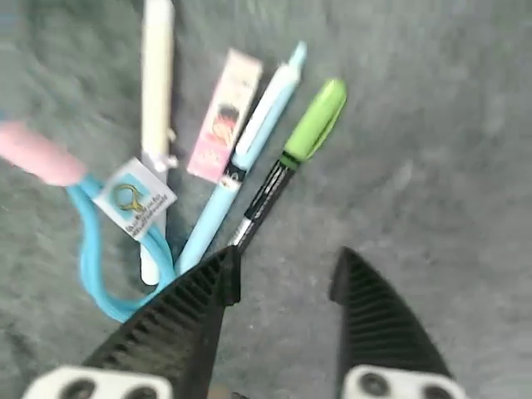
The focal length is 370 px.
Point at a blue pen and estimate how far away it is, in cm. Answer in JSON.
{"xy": [287, 76], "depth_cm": 17.5}
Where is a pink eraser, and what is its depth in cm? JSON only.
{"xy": [237, 85], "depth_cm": 16.9}
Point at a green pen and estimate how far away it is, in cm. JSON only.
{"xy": [314, 126], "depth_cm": 18.0}
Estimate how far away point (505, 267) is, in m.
0.21
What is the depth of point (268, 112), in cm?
17.7
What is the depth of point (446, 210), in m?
0.20
